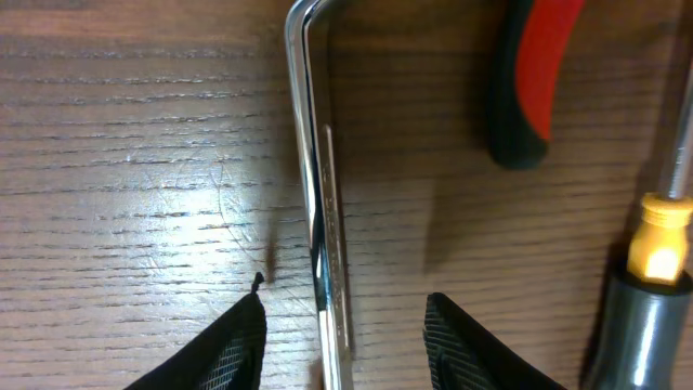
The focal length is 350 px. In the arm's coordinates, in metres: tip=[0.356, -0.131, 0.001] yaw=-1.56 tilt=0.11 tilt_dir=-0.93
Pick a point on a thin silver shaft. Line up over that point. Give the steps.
Thin silver shaft: at (675, 174)
Spot straight below the gripper: (340, 305)
Error right in the image ≈ 0.086 m
Error up in the image ≈ 0.040 m
Image right, in the arm's axes = (cos(yaw), sin(yaw)) = (cos(-1.56), sin(-1.56)) = (0.011, -1.000)
Image up, in the arm's axes = (-sin(yaw), cos(yaw)) = (1.000, 0.011)
Move = error right * image right + error up * image up = 0.086 * (0.011, -1.000) + 0.040 * (1.000, 0.011) = (0.041, -0.086) m
Target = tip + move = (0.356, -0.131) + (0.041, -0.086) = (0.397, -0.217) m
Distance to move = sqrt(0.041^2 + (-0.086)^2) = 0.095 m
Lined up before moving (within 0.02 m)? 0.095 >= 0.02, so no
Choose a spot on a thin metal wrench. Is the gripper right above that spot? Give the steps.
Thin metal wrench: at (318, 125)
Spot straight below the gripper: (340, 305)
Error right in the image ≈ -0.004 m
Error up in the image ≈ 0.052 m
Image right, in the arm's axes = (cos(yaw), sin(yaw)) = (cos(-1.56), sin(-1.56)) = (0.011, -1.000)
Image up, in the arm's axes = (-sin(yaw), cos(yaw)) = (1.000, 0.011)
Move = error right * image right + error up * image up = -0.004 * (0.011, -1.000) + 0.052 * (1.000, 0.011) = (0.052, 0.005) m
Target = tip + move = (0.356, -0.131) + (0.052, 0.005) = (0.408, -0.126) m
Distance to move = sqrt(0.052^2 + 0.005^2) = 0.052 m
Lined up (within 0.02 m)? 0.052 >= 0.02, so no
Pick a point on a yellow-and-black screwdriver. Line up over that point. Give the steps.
Yellow-and-black screwdriver: at (651, 287)
Spot straight below the gripper: (340, 305)
Error right in the image ≈ 0.086 m
Error up in the image ≈ 0.009 m
Image right, in the arm's axes = (cos(yaw), sin(yaw)) = (cos(-1.56), sin(-1.56)) = (0.011, -1.000)
Image up, in the arm's axes = (-sin(yaw), cos(yaw)) = (1.000, 0.011)
Move = error right * image right + error up * image up = 0.086 * (0.011, -1.000) + 0.009 * (1.000, 0.011) = (0.010, -0.086) m
Target = tip + move = (0.356, -0.131) + (0.010, -0.086) = (0.366, -0.217) m
Distance to move = sqrt(0.010^2 + (-0.086)^2) = 0.087 m
Lined up before moving (within 0.02 m)? 0.087 >= 0.02, so no
